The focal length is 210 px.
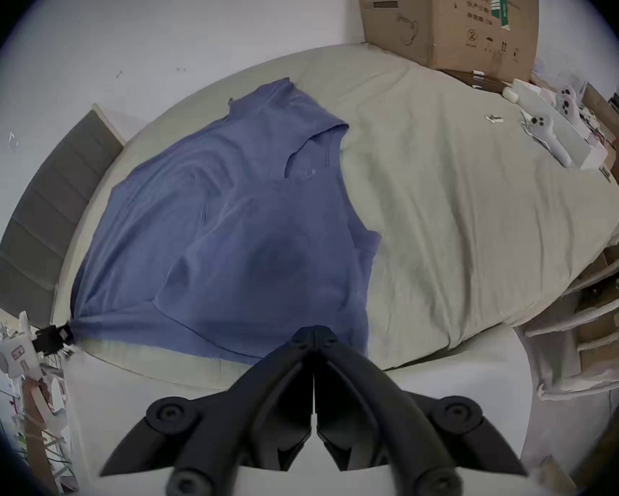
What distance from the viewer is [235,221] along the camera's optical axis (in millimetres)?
217

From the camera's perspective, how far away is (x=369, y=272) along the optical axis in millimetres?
165

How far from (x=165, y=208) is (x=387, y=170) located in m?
0.336

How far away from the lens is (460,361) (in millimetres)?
118

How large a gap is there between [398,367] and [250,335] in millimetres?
126

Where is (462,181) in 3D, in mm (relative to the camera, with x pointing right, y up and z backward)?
(172, 74, -183)

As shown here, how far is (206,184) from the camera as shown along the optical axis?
27.9cm

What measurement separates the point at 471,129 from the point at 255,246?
355mm

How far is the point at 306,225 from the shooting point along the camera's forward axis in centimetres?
19.6

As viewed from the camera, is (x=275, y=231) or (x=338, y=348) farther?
(x=275, y=231)

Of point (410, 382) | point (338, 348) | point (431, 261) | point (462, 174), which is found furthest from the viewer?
point (462, 174)

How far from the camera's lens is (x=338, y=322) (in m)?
0.154

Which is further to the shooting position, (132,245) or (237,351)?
(132,245)

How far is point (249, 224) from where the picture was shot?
0.689ft

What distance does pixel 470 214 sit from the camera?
0.165 metres

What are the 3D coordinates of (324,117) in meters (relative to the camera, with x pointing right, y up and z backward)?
(0.023, 0.205, -0.282)

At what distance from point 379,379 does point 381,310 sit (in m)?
0.093

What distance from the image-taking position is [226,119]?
0.389m

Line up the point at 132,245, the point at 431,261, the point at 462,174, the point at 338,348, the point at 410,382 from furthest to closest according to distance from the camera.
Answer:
1. the point at 132,245
2. the point at 462,174
3. the point at 431,261
4. the point at 410,382
5. the point at 338,348

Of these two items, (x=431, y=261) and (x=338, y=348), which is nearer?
(x=338, y=348)

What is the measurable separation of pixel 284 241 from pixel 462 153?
0.828 feet

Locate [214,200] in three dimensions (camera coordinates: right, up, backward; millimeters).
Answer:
(-128, 63, -254)

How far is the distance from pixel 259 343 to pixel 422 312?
136 millimetres
